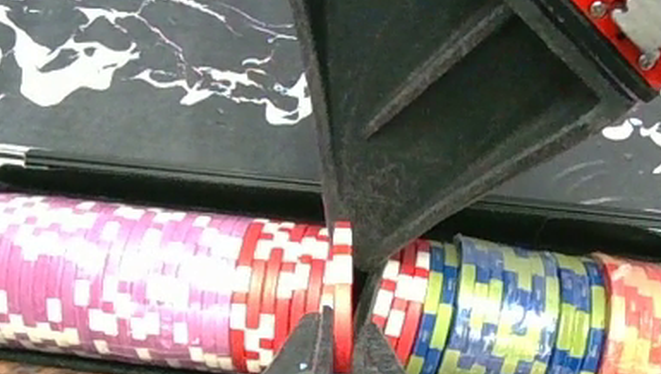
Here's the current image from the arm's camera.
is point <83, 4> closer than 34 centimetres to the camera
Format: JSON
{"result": true}
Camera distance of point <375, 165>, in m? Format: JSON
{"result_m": 0.152}
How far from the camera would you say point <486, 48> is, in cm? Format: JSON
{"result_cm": 12.7}
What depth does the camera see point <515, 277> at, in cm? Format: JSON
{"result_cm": 16.8}
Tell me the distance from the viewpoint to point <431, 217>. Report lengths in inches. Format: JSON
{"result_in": 5.9}
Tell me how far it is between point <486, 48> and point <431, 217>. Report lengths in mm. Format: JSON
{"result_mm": 38}
